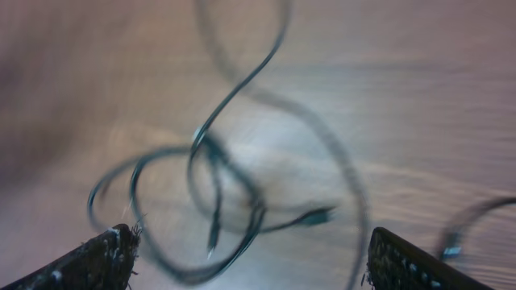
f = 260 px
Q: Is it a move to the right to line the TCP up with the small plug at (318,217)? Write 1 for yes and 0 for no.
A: 1
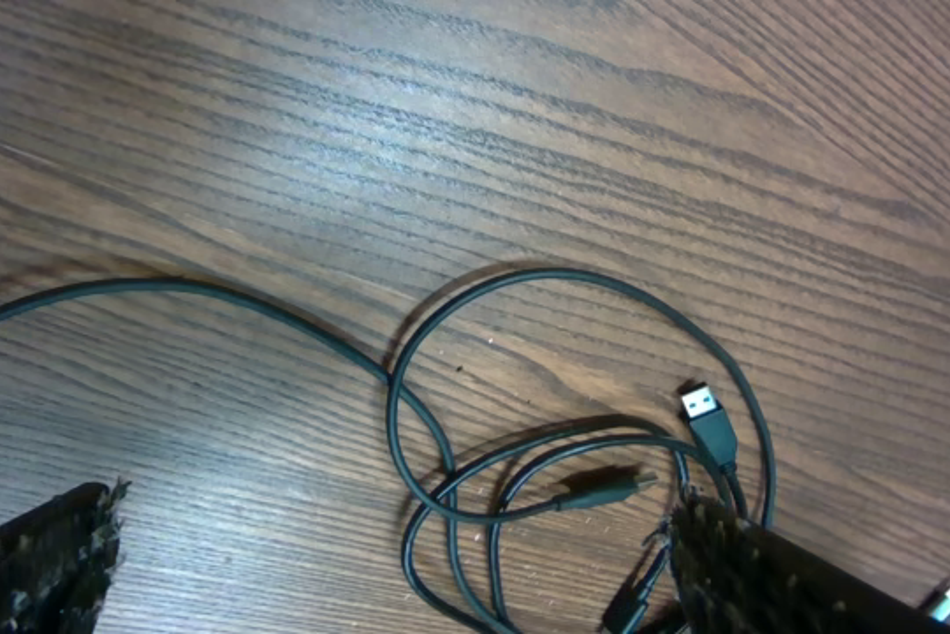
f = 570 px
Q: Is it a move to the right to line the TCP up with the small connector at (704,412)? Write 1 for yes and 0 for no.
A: 1
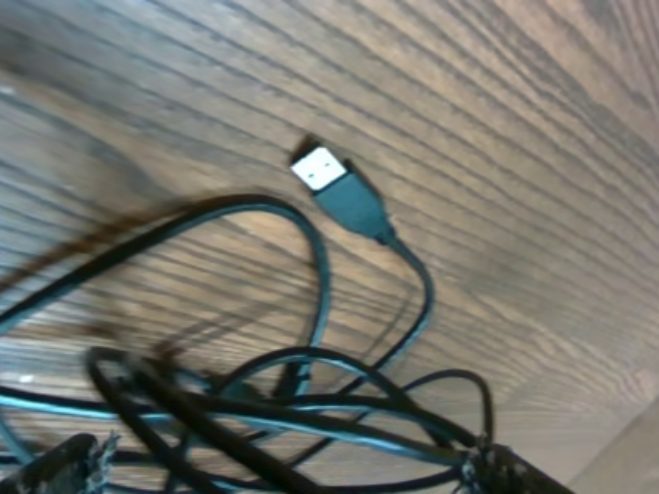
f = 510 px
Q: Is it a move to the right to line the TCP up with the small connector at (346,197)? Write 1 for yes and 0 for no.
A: 1
